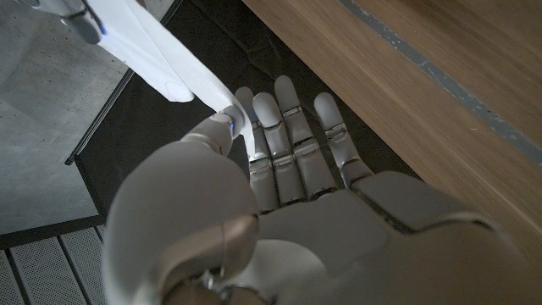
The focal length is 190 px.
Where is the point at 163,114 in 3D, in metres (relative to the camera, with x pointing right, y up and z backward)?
(-0.376, 0.142, -0.682)

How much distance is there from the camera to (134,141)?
0.71 metres

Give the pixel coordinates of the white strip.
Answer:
[162,51]

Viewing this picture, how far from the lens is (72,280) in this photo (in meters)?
1.05

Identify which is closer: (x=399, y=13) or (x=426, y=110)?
(x=399, y=13)

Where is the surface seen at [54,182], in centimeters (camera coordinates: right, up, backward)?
(-107.5, -11.7, -95.6)

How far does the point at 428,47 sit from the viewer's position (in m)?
0.21

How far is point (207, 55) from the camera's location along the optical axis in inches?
25.70

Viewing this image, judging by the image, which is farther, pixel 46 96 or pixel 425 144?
pixel 46 96

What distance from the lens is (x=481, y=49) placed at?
0.17 metres

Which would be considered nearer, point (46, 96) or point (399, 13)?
point (399, 13)

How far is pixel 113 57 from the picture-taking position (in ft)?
2.46

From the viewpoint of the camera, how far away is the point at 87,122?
2.805 feet

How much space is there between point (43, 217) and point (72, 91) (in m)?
0.81

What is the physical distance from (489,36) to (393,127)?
9.42 inches

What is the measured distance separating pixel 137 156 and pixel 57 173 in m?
0.61

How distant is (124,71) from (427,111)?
104.2 cm

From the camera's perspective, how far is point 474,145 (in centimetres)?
25.1
